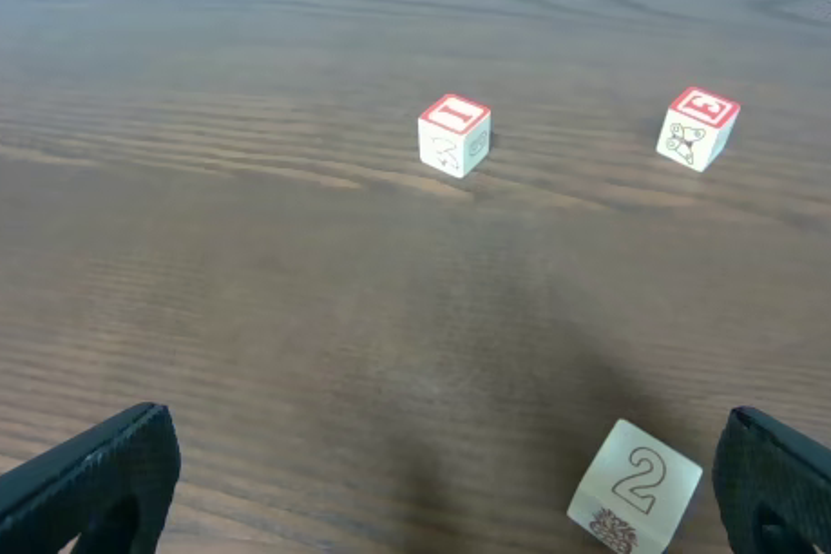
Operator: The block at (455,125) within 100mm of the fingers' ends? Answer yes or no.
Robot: no
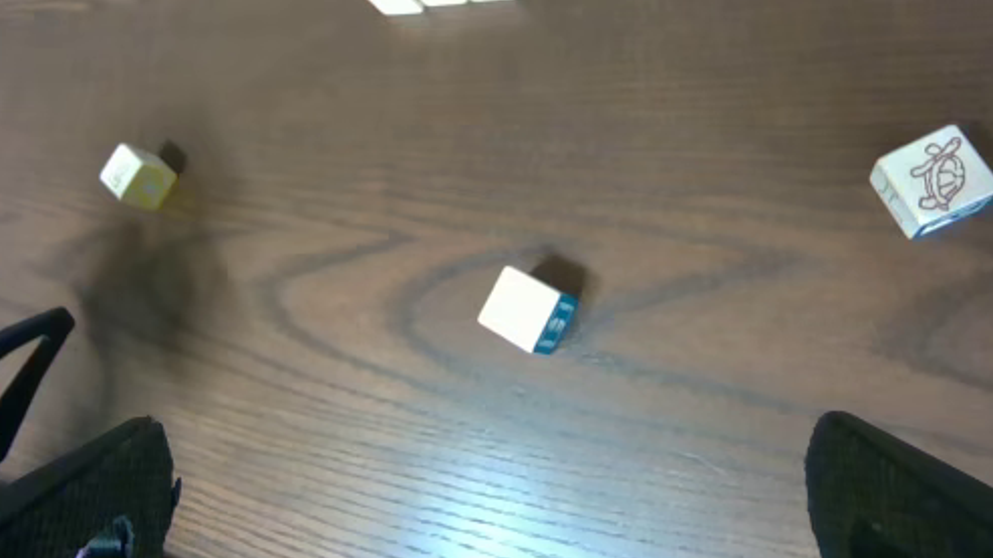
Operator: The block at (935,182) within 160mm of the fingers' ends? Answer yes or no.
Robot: no
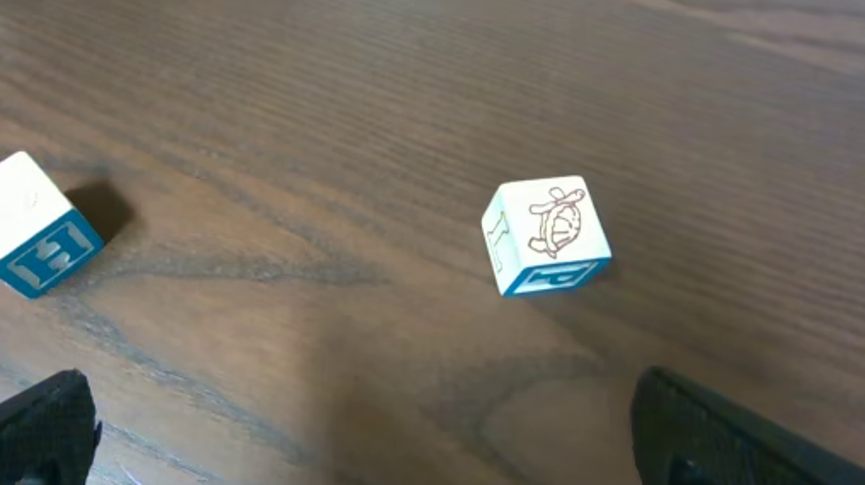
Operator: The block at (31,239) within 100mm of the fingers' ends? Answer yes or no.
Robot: no
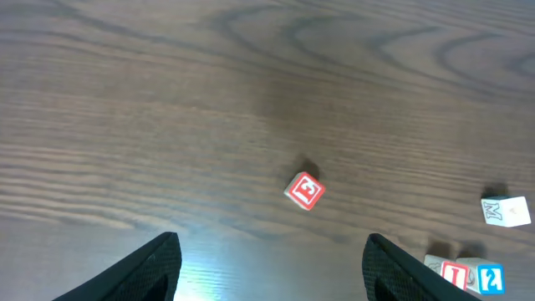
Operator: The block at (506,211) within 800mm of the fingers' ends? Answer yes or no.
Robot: yes
